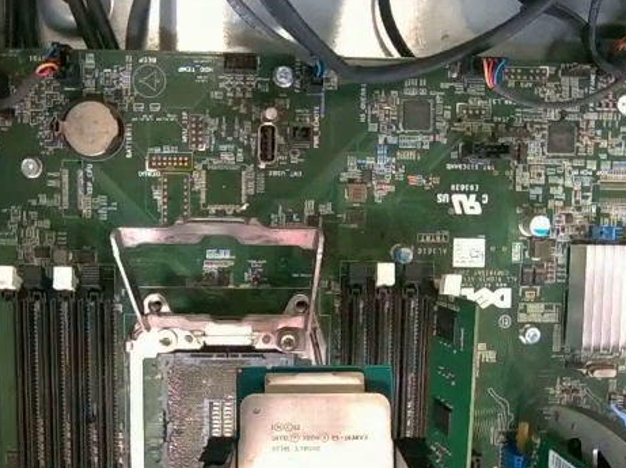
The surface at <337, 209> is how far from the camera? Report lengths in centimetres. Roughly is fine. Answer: Estimated at 21 centimetres.
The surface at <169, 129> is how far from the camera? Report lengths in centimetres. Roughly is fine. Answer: Estimated at 20 centimetres.
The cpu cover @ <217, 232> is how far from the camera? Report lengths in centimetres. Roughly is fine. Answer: Estimated at 20 centimetres.
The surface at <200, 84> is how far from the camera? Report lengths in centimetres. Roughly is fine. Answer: Estimated at 20 centimetres.
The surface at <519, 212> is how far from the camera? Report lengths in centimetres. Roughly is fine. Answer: Estimated at 22 centimetres.
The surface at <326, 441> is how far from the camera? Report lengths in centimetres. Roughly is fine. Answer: Estimated at 15 centimetres.
